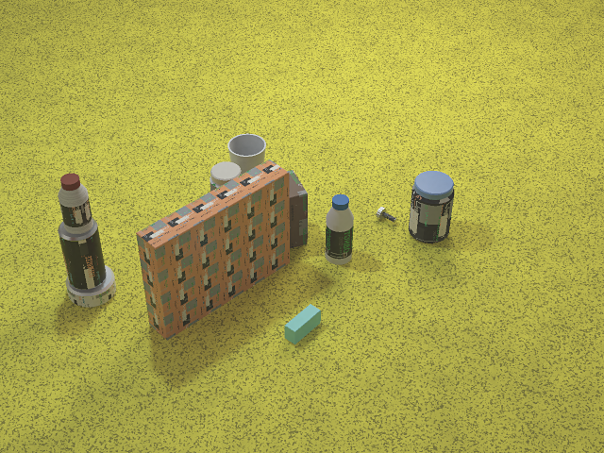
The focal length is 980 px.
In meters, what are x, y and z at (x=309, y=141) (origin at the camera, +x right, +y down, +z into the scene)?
(0.015, -0.183, 2.096)

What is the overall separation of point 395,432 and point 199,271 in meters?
0.415

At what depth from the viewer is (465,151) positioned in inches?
81.46

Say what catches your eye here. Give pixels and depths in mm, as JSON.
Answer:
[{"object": "box", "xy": [215, 248], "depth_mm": 1632}, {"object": "jar", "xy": [431, 207], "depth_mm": 1785}]

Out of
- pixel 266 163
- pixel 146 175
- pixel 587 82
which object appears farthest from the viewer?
pixel 587 82

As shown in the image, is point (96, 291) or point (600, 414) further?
point (96, 291)

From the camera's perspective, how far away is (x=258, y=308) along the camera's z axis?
1723 mm

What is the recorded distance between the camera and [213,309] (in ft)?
5.622

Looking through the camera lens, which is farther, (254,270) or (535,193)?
(535,193)

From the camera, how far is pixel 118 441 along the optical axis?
4.951 feet

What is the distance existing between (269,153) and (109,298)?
51.4cm

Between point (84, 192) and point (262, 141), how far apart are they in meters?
0.441

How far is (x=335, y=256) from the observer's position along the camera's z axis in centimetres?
179.4

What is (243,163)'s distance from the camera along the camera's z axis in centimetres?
189.6

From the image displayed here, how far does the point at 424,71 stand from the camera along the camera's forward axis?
2305 mm

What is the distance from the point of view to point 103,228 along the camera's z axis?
6.171ft

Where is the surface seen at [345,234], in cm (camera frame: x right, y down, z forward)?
(7.9, 1.4, 176.1)

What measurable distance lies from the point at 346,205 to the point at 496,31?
934mm
